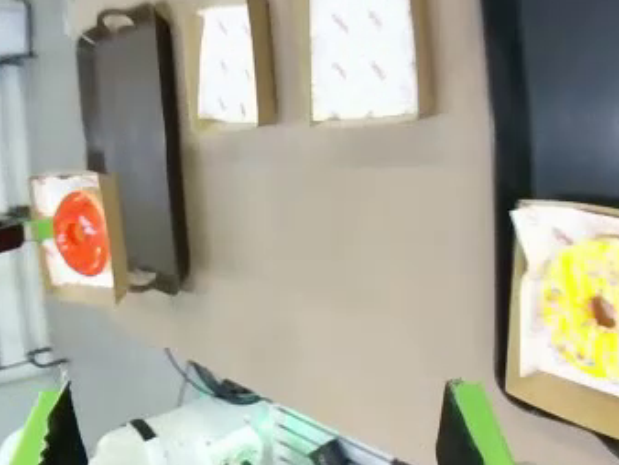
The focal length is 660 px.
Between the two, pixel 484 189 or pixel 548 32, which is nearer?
pixel 548 32

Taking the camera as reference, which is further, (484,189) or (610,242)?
(484,189)

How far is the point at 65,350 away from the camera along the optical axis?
3.946 meters

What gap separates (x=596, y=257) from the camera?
39.4cm

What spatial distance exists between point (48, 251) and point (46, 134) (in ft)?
11.126

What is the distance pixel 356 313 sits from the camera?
2.076 ft

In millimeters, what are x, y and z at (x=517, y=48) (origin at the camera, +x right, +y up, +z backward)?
(148, 128, -442)

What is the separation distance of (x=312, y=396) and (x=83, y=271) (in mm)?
281

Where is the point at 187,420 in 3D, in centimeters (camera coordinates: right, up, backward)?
(-19.2, -30.3, -102.9)

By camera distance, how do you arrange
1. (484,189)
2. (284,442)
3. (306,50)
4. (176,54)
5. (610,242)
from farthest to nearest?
(284,442), (176,54), (306,50), (484,189), (610,242)

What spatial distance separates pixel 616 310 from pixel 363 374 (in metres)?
0.301

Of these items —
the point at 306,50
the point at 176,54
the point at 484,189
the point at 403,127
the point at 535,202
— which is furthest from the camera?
the point at 176,54

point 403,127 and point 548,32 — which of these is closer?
point 548,32

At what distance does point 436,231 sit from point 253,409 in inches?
23.73

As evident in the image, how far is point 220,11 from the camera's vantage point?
71.2 centimetres

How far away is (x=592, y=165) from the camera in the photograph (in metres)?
0.419

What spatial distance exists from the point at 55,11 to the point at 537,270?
12.120 feet

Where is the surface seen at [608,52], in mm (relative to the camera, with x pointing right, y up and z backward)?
(197, 115, -394)

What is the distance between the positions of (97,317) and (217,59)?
115.13 inches

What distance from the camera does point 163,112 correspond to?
82.0cm

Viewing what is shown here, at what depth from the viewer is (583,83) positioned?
16.22 inches

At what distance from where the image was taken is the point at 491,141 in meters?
0.486

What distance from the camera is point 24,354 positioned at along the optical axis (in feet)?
13.038
